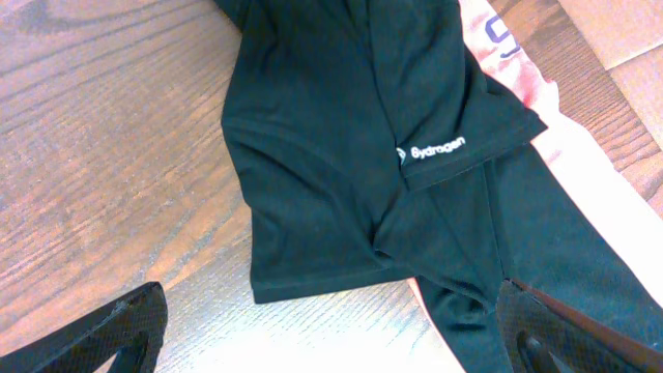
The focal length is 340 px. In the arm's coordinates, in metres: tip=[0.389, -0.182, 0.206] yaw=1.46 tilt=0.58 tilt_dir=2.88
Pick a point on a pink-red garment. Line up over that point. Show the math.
Pink-red garment: pixel (620, 213)
Where the gripper would land: (305, 256)
Gap right in the image: about 0.313 m
Gap up in the image: about 0.042 m
Image right, in the arm's axes = (cos(yaw), sin(yaw)) = (cos(1.46), sin(1.46)) = (0.111, 0.994)
Image up, in the arm's axes = (-sin(yaw), cos(yaw)) = (-0.994, 0.111)
Move = gap right * image right + gap up * image up = 0.313 * (0.111, 0.994) + 0.042 * (-0.994, 0.111) = (-0.007, 0.316) m
Goal = tip + move = (0.389, -0.182) + (-0.007, 0.316) = (0.382, 0.134) m
Distance to move = sqrt((-0.007)^2 + 0.316^2) = 0.316 m
Lined up before the move (within 0.02 m)? 0.316 >= 0.02, so no
